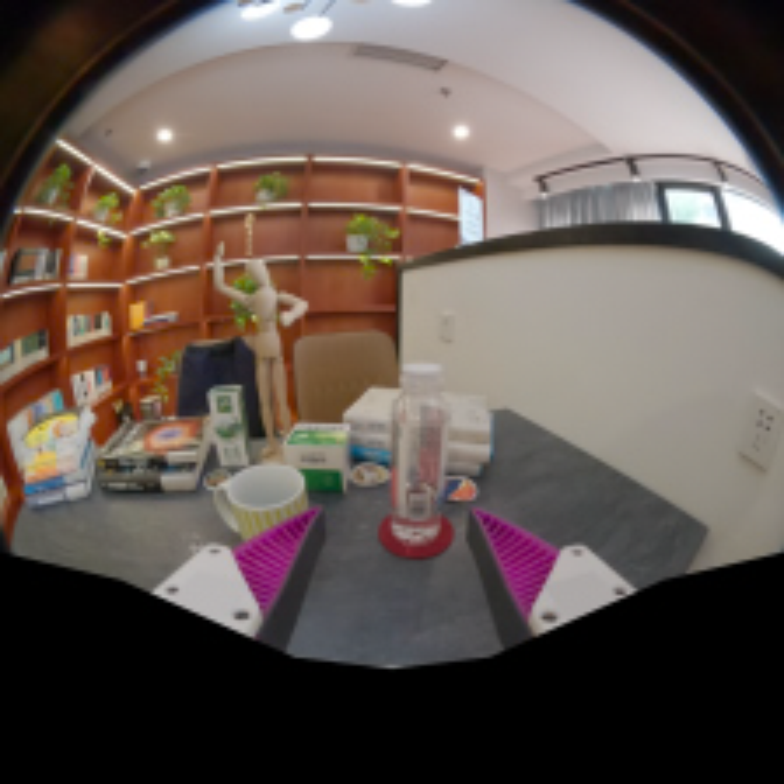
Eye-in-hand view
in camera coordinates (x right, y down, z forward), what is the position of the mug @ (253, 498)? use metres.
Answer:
(-0.143, 0.111, 0.276)
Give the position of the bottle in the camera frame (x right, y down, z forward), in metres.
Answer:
(0.025, 0.022, 0.270)
